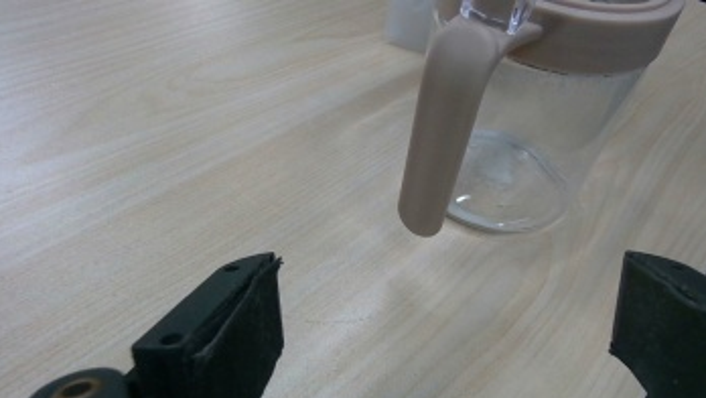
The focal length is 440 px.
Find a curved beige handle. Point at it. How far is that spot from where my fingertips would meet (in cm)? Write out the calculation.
Where the fingertips would meet: pixel (451, 273), depth ≈ 11.4 cm
Curved beige handle: pixel (469, 47), depth ≈ 11.3 cm
Ahead = object depth - fingertip depth = 11.3 - 11.4 = -0.1 cm
Right of the fingertips ≈ 0.5 cm
Down from the fingertips ≈ -5.8 cm
Distance = √(ahead² + right² + down²) = √((-0.1)² + 0.5² + (-5.8)²) = 5.8 cm
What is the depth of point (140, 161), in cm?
19.2
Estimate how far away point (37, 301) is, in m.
0.145
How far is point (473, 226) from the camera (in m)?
0.189
